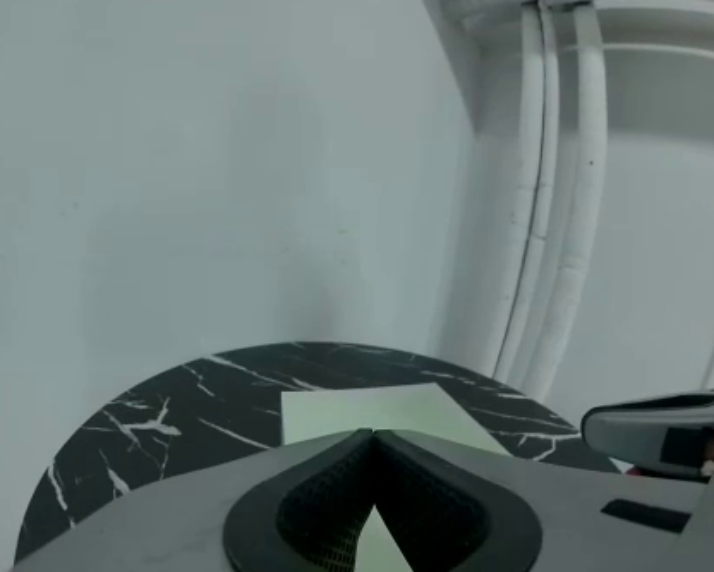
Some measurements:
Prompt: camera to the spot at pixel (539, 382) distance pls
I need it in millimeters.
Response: 623 millimeters

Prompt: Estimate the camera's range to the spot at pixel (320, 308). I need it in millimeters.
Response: 648 millimeters

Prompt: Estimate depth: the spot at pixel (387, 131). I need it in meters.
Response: 0.67 meters

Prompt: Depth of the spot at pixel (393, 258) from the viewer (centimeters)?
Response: 79 centimeters

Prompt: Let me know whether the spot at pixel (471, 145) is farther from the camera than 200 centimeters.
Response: no

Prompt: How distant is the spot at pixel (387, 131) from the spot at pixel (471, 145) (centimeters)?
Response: 51 centimeters

